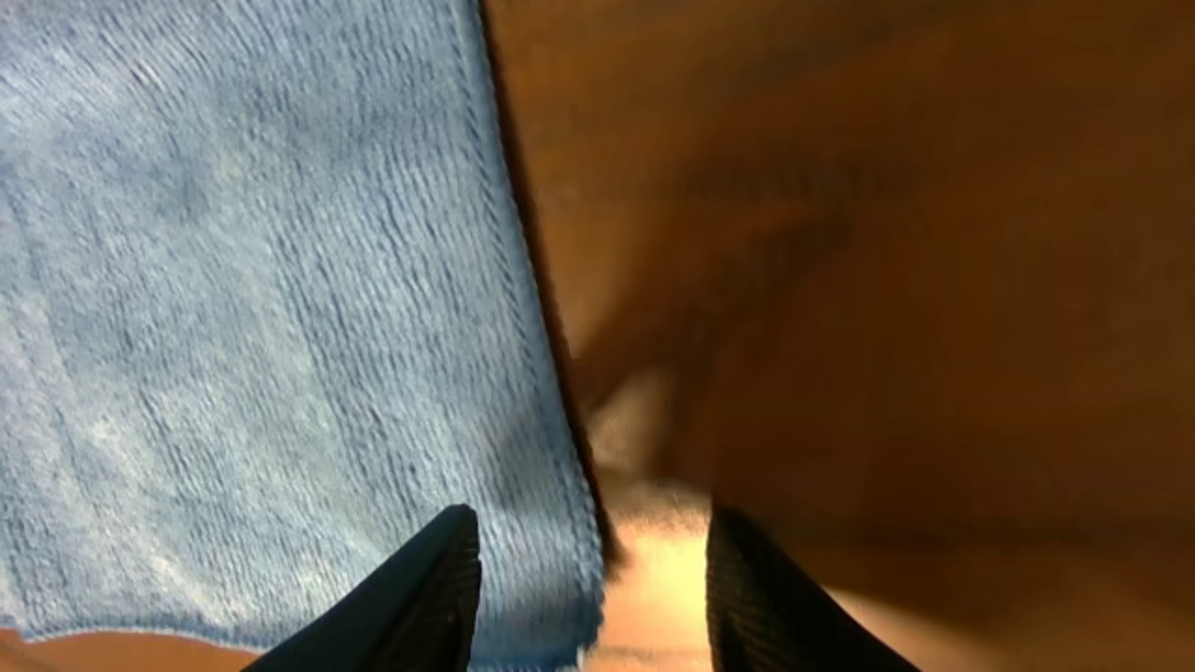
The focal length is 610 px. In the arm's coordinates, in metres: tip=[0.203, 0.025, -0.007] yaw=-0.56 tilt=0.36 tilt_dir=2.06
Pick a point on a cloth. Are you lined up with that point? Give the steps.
Cloth: pixel (281, 389)
Going straight down, the gripper lands at: (601, 535)
Error right in the image ~ -0.065 m
Error up in the image ~ 0.018 m
Image right, in the arm's axes = (cos(yaw), sin(yaw)) = (cos(-0.56), sin(-0.56)) = (0.847, -0.531)
Image up, in the arm's axes = (-sin(yaw), cos(yaw)) = (0.531, 0.847)
Move = error right * image right + error up * image up = -0.065 * (0.847, -0.531) + 0.018 * (0.531, 0.847) = (-0.045, 0.050) m
Target = tip + move = (0.203, 0.025) + (-0.045, 0.050) = (0.158, 0.075) m
Distance to move = sqrt((-0.045)**2 + 0.050**2) = 0.067 m
Lined up (within 0.02 m)? 0.067 >= 0.02, so no
